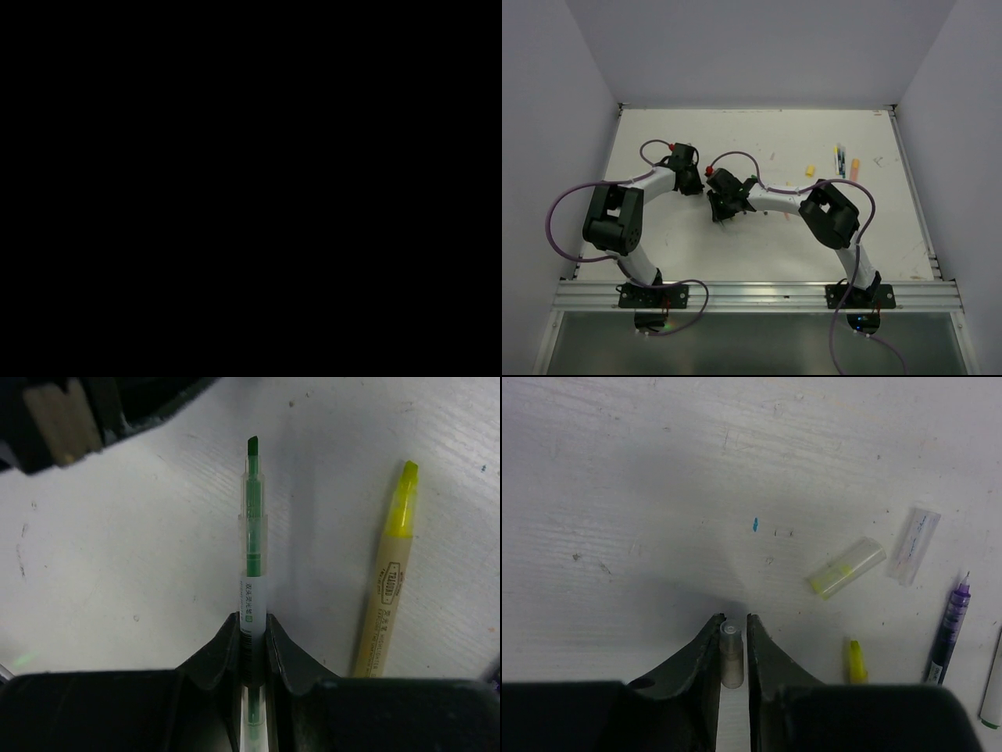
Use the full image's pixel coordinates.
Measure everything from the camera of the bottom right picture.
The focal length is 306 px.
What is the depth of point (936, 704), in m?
0.033
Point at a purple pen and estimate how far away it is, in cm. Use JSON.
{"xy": [949, 627], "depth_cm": 18.9}
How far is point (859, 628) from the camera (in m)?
0.178
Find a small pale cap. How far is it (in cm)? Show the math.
Pixel: (730, 659)
Opposite edges: (730, 620), (733, 688)
Apparent size = sqrt((733 - 730)^2 + (688 - 620)^2) = 68 px
Real size ≈ 3.1 cm
Distance from the camera = focal length * real size / apparent size = 306 * 3.1 / 68 = 14.0 cm
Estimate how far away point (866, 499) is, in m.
0.149
